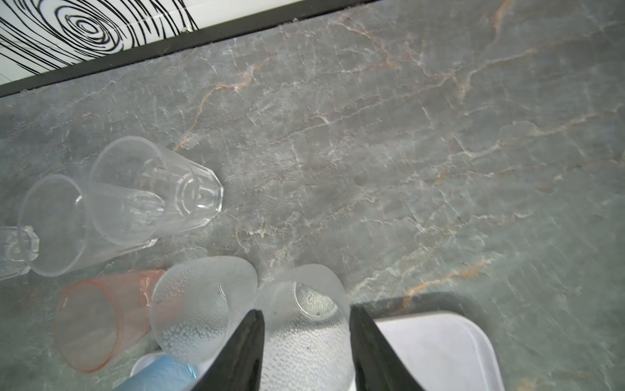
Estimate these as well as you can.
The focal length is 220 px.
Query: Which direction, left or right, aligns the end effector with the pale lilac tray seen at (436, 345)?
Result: Right
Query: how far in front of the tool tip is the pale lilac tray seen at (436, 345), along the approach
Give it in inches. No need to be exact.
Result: 2 inches
